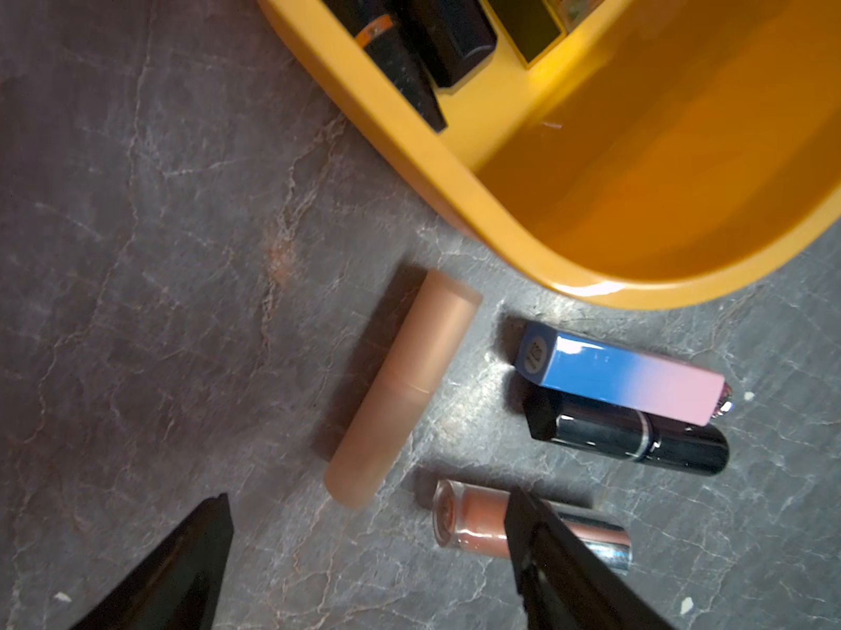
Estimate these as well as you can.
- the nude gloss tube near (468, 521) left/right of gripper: right
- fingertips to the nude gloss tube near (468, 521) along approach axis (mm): 22
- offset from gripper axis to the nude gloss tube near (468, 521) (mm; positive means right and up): +37, -37
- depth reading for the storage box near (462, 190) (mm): 62
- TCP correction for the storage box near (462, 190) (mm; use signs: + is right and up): +16, +78
